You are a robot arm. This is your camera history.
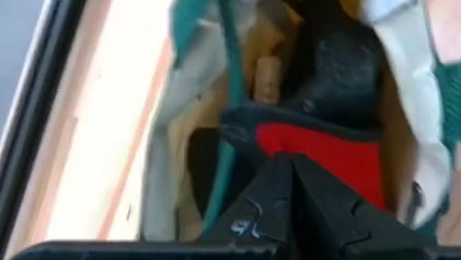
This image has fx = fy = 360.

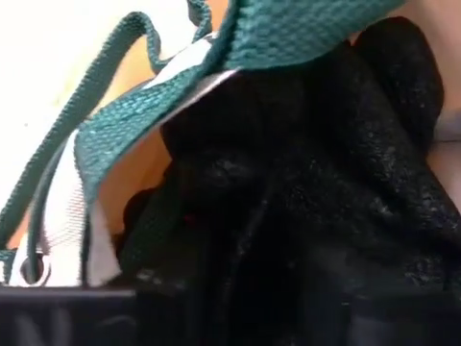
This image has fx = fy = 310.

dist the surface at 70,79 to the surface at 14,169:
6.1 centimeters.
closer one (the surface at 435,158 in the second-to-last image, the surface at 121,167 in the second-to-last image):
The surface at 435,158 in the second-to-last image.
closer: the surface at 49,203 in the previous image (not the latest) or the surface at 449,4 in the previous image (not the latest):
The surface at 449,4 in the previous image (not the latest).
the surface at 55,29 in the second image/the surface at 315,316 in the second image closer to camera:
The surface at 315,316 in the second image.
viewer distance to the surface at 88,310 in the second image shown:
3.4 centimeters.
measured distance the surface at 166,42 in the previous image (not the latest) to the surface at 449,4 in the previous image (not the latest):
22.7 centimeters.
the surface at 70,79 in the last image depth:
17.8 centimeters.
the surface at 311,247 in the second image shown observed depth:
7.7 centimeters.
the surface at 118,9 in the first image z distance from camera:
32.7 centimeters.
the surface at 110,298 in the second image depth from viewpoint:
3.5 centimeters.
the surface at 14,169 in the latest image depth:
17.1 centimeters.
